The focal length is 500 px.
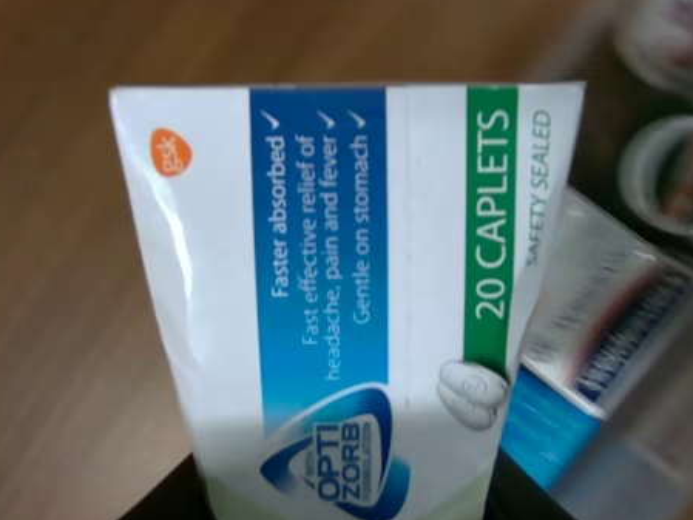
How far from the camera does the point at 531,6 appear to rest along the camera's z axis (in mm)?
283

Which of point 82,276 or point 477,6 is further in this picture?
point 82,276

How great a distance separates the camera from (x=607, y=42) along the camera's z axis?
27.3 centimetres

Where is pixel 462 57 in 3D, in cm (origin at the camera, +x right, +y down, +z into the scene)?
(6.8, -11.8, 29.1)

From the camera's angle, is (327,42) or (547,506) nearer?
(547,506)

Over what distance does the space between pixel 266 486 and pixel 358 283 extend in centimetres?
2.9

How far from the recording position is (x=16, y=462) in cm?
35.3

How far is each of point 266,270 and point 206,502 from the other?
0.03 meters

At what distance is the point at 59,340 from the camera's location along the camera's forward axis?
34.9 centimetres

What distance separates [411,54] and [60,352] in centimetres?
30.6

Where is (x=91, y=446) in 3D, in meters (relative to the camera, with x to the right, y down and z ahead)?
(-0.171, 0.126, 0.337)

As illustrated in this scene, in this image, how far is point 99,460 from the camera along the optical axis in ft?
1.10

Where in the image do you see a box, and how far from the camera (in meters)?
(601, 317), 0.230 meters

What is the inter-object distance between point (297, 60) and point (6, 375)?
299 millimetres

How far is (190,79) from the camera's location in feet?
1.10

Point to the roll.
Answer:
(687,178)

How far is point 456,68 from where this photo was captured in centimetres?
29.1

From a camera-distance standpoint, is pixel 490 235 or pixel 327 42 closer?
pixel 490 235

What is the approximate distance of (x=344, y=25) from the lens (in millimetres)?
310
